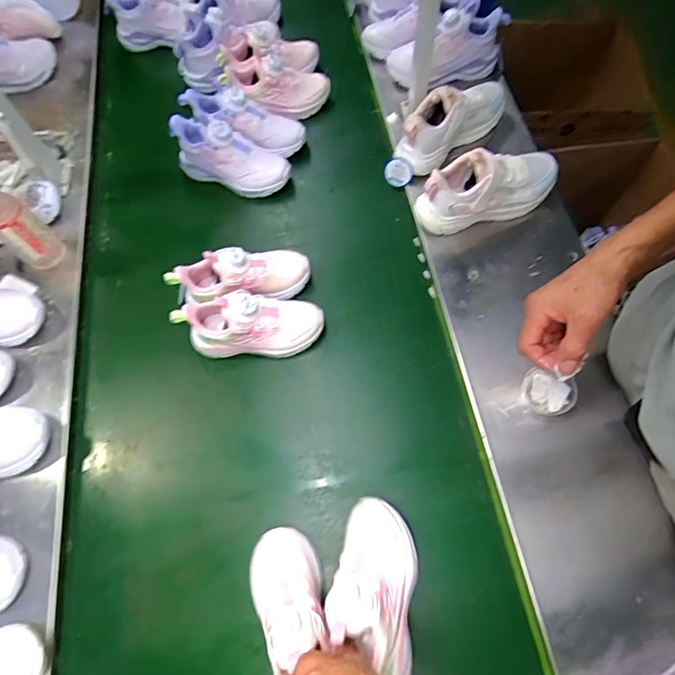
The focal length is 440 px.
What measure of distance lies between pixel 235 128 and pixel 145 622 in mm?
750

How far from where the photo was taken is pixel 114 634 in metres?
0.529

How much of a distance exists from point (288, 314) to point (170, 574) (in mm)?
374

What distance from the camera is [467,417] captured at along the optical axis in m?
0.628

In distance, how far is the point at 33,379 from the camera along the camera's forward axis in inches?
25.72

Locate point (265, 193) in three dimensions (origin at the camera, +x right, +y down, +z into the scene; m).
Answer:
(-0.129, -0.258, 0.789)

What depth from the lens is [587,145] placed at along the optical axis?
40.73 inches

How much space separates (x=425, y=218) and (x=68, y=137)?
0.724m

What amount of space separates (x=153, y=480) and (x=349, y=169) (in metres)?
0.613

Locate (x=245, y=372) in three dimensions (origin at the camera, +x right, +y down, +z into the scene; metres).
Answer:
(-0.140, 0.054, 0.672)

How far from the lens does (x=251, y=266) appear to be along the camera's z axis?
2.130 feet

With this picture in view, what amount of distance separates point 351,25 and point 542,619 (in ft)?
3.423

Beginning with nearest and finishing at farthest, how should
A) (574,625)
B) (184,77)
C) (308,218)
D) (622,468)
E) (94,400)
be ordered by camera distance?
(574,625) < (622,468) < (94,400) < (308,218) < (184,77)

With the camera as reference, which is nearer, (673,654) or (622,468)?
(673,654)

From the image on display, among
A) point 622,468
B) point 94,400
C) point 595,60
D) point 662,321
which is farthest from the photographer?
point 595,60

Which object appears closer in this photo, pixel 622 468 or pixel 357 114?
pixel 622 468

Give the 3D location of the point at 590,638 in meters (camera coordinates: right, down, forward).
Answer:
(0.286, 0.341, 0.498)

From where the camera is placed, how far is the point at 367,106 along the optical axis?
842 millimetres

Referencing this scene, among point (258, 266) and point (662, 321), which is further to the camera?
point (258, 266)

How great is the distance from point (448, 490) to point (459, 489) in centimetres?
1.4

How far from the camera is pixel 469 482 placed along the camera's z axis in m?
0.593

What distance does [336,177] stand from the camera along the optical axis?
80.4 centimetres

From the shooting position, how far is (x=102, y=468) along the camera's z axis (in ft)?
2.039
